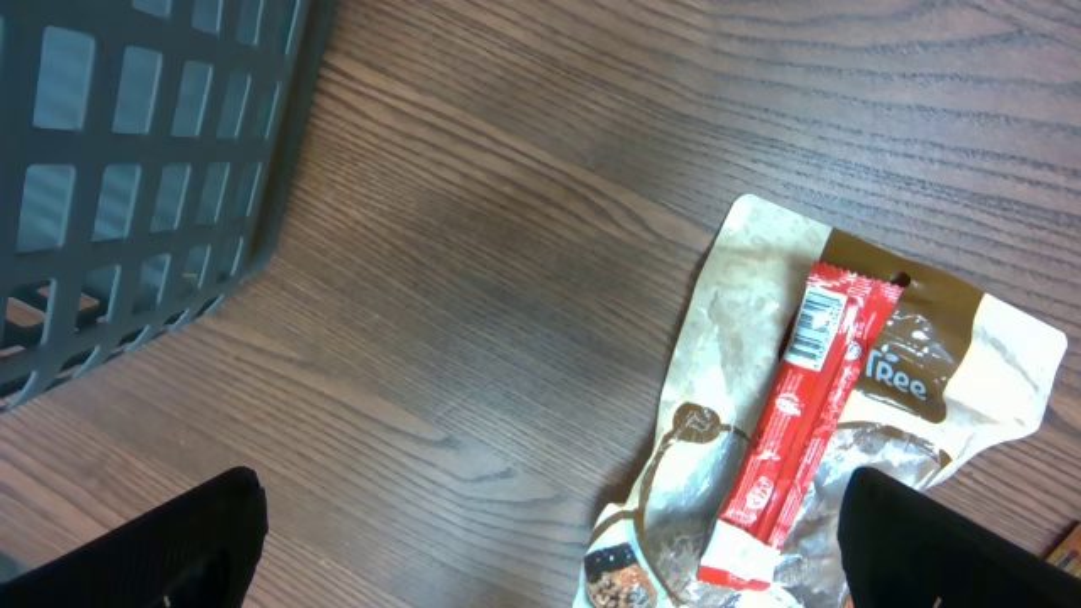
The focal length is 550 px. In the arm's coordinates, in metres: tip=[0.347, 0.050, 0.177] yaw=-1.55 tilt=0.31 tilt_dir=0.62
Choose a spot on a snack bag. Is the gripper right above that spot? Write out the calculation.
Snack bag: pixel (958, 363)
Going straight down, the gripper lands at: (608, 301)
Gap right in the image ≈ 0.149 m
Gap up in the image ≈ -0.016 m
Image right, in the arm's axes = (cos(yaw), sin(yaw)) = (cos(-1.55), sin(-1.55)) = (0.021, -1.000)
Image up, in the arm's axes = (-sin(yaw), cos(yaw)) = (1.000, 0.021)
Move = gap right × image right + gap up × image up = 0.149 × (0.021, -1.000) + (-0.016) × (1.000, 0.021) = (-0.013, -0.149) m
Goal = tip + move = (0.347, 0.050) + (-0.013, -0.149) = (0.334, -0.099) m
Distance to move = √((-0.013)² + (-0.149)²) = 0.150 m
Lined up (within 0.02 m)? 0.150 ≥ 0.02, so no
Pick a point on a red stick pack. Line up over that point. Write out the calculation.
Red stick pack: pixel (847, 309)
Going straight down, the gripper lands at: (608, 301)
Gap right in the image ≈ 0.096 m
Gap up in the image ≈ 0.009 m
Image right, in the arm's axes = (cos(yaw), sin(yaw)) = (cos(-1.55), sin(-1.55)) = (0.021, -1.000)
Image up, in the arm's axes = (-sin(yaw), cos(yaw)) = (1.000, 0.021)
Move = gap right × image right + gap up × image up = 0.096 × (0.021, -1.000) + 0.009 × (1.000, 0.021) = (0.011, -0.096) m
Goal = tip + move = (0.347, 0.050) + (0.011, -0.096) = (0.358, -0.046) m
Distance to move = √(0.011² + (-0.096)²) = 0.097 m
Already lined up (within 0.02 m)? 0.097 ≥ 0.02, so no
